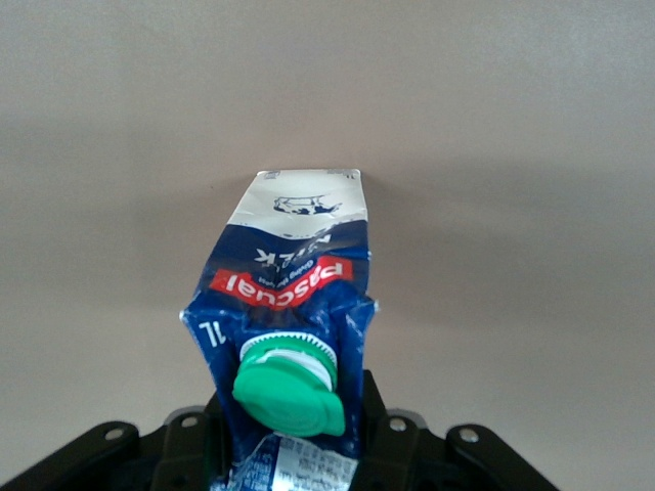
i need the depth for pixel 429,16
In metres, please. Just the number.
=> 0.245
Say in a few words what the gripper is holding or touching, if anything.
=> a blue and white Pascual carton
Camera distance of pixel 167,18 in metres? Just the number.
=> 0.245
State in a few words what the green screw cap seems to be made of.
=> plastic
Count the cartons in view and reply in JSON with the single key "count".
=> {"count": 1}
